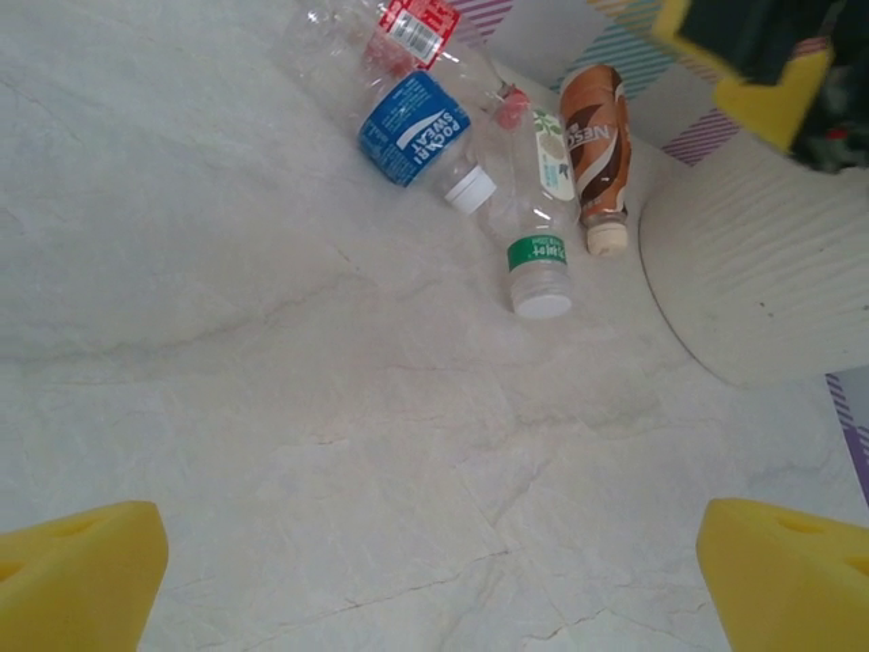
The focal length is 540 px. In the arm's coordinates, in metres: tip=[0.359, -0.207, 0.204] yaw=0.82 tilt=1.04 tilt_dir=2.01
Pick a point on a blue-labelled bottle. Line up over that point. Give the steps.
Blue-labelled bottle: pixel (414, 127)
Going straight down, the gripper lands at: (206, 574)
Error right in the image ≈ 0.064 m
Error up in the image ≈ 0.243 m
Image right, in the arm's axes = (cos(yaw), sin(yaw)) = (cos(0.82), sin(0.82)) = (0.682, 0.731)
Image up, in the arm's axes = (-sin(yaw), cos(yaw)) = (-0.731, 0.682)
Move = error right × image right + error up × image up = 0.064 × (0.682, 0.731) + 0.243 × (-0.731, 0.682) = (-0.134, 0.213) m
Target = tip + move = (0.359, -0.207) + (-0.134, 0.213) = (0.225, 0.006) m
Length of the move = √((-0.134)² + 0.213²) = 0.252 m
Lined up before the move (within 0.02 m)? 0.252 ≥ 0.02, so no
